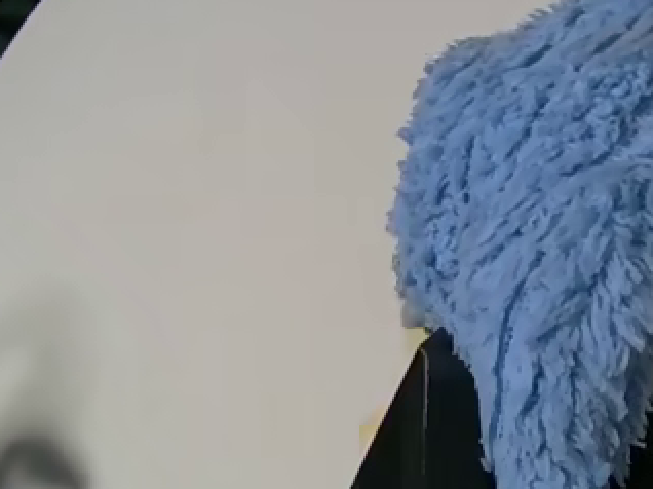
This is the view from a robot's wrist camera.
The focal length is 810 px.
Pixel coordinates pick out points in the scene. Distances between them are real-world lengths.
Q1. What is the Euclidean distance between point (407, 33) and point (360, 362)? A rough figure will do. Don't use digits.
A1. Seventeen centimetres

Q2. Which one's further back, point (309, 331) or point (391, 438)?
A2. Point (309, 331)

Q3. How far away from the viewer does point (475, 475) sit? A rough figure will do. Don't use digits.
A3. Eight centimetres

